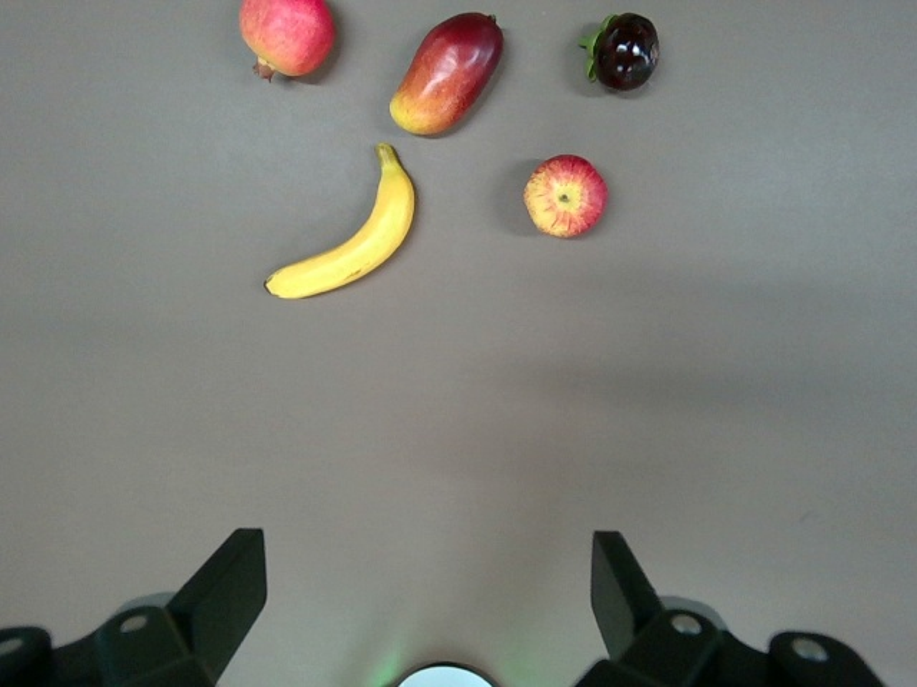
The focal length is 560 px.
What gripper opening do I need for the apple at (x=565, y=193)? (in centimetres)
7.2
